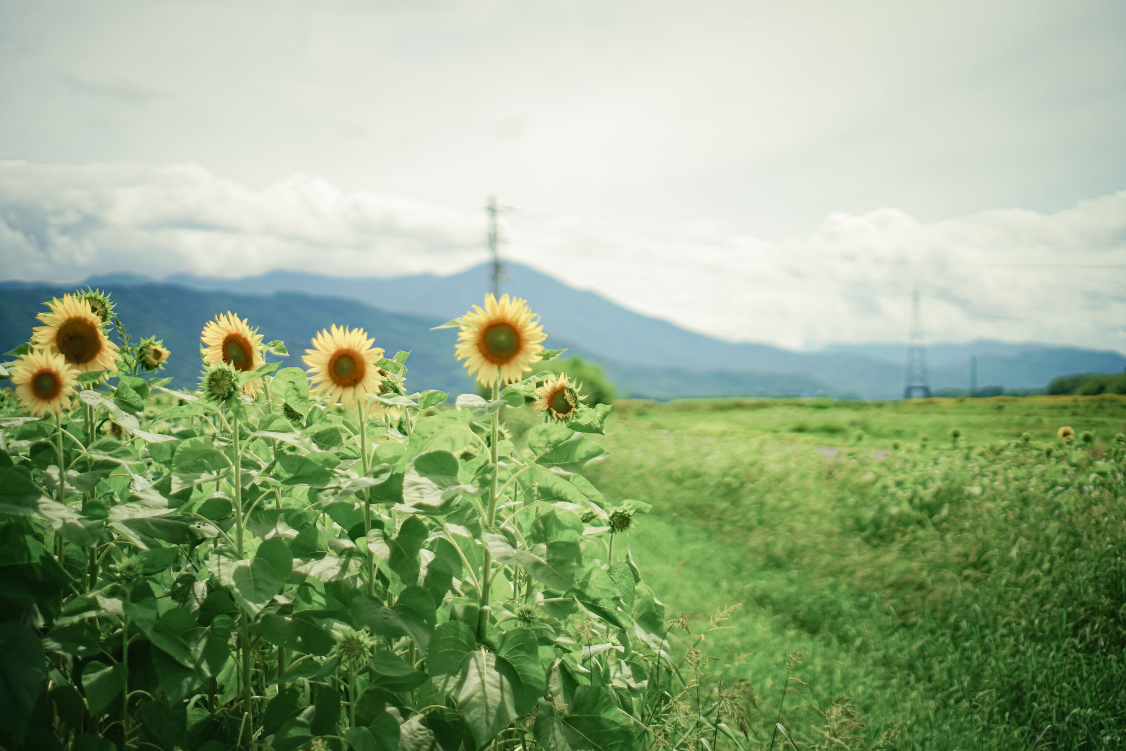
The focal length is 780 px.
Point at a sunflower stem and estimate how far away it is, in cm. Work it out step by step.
Location: (239, 546)
Endpoints: (234, 418), (246, 719)
Apparent size = sqrt((246 - 234)^2 + (719 - 418)^2) = 301 px
True size ≈ 68.0 cm
Distance from the camera = focal length * true size / apparent size = 780 * 68.0 / 301 = 176.2 cm
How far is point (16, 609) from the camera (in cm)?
163.5
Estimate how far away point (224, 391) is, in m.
1.806
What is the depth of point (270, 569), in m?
1.654
